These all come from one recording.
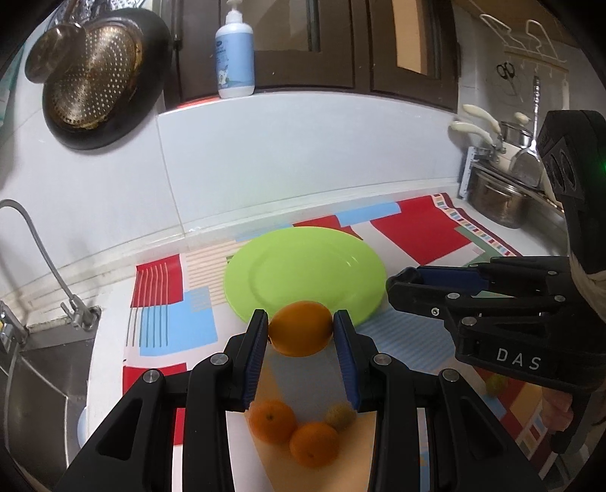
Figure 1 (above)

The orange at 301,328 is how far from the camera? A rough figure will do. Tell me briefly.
About 11 centimeters from the camera.
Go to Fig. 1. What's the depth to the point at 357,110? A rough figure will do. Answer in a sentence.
It's roughly 35 centimeters from the lens.
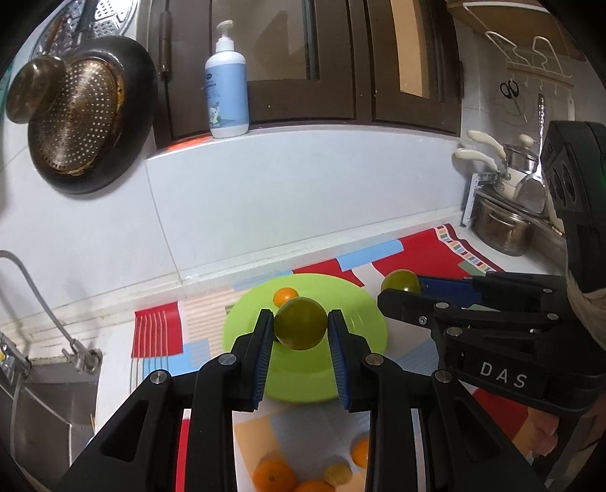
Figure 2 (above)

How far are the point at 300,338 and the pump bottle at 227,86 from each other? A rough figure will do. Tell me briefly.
31 centimeters
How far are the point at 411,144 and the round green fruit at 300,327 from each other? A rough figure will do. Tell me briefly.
Approximately 44 centimeters.
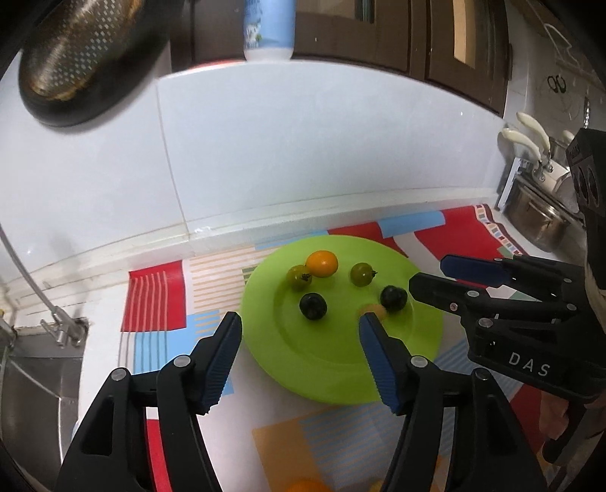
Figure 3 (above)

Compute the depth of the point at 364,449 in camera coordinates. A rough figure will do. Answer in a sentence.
That's 14 centimeters.
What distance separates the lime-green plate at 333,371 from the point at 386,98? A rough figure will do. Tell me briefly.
About 33 centimeters, straight-line.
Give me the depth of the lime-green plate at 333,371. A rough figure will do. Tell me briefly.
About 19 centimeters from the camera.
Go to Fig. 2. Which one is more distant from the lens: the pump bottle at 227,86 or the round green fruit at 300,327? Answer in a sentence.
I'd go with the pump bottle.
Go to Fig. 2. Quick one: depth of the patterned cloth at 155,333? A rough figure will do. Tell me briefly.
Estimated at 30 centimeters.
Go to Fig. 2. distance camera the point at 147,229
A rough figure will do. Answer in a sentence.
The camera is 29 centimeters from the point at 147,229.
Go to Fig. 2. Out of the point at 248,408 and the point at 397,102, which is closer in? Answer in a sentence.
It looks like the point at 248,408 is nearer.
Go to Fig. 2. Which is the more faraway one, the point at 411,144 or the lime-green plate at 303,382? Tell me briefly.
Probably the point at 411,144.
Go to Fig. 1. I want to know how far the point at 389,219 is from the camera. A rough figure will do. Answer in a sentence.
I'd estimate 45 centimeters.
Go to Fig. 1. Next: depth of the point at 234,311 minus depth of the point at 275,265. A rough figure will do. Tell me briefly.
Estimated -8 centimeters.
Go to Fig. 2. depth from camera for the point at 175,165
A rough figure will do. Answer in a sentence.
Its depth is about 27 centimeters.
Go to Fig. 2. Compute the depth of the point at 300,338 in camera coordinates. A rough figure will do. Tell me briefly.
About 11 centimeters.
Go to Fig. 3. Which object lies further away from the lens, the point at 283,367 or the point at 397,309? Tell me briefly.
Farther: the point at 397,309
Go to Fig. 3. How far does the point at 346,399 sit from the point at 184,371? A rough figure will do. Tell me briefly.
About 14 centimeters apart.
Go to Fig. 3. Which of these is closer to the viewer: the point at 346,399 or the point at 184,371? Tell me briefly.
The point at 184,371, it seems.
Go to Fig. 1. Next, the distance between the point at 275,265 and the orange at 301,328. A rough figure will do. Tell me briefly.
Straight line: 23 centimeters.
